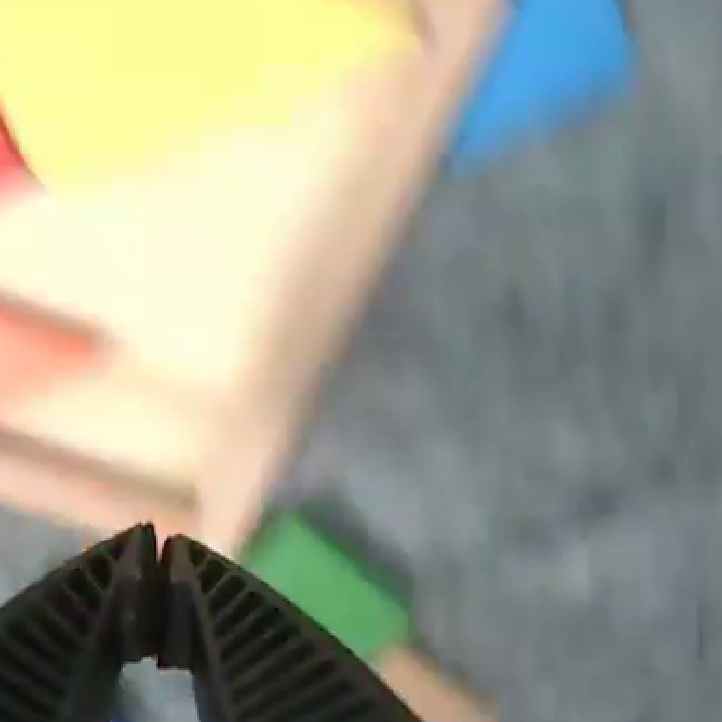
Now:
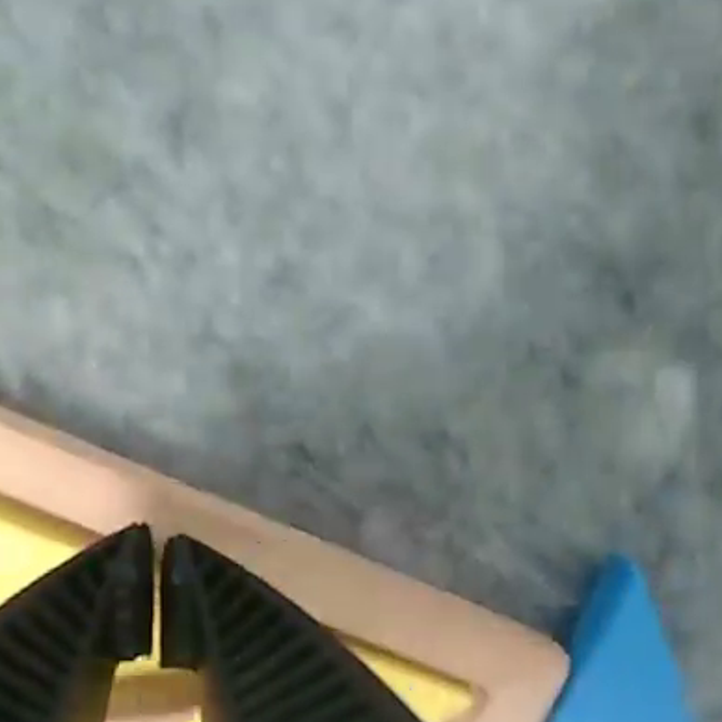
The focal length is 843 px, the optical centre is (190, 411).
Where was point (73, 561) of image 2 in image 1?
on the gripper
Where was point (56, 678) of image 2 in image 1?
on the gripper
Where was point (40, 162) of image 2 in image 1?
out of view
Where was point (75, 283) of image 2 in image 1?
out of view
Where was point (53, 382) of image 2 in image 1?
out of view
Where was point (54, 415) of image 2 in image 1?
out of view
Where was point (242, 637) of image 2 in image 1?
on the gripper
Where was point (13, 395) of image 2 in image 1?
out of view
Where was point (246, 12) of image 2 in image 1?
out of view
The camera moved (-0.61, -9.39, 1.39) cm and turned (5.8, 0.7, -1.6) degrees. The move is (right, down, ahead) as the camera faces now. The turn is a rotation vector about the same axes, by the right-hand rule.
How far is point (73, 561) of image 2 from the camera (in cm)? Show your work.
Same point in image 1: it moves with the camera, so can't triangulate
Estimated depth: about 11.4 cm
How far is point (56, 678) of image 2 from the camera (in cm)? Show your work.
Same point in image 1: it moves with the camera, so can't triangulate
Estimated depth: about 9.6 cm
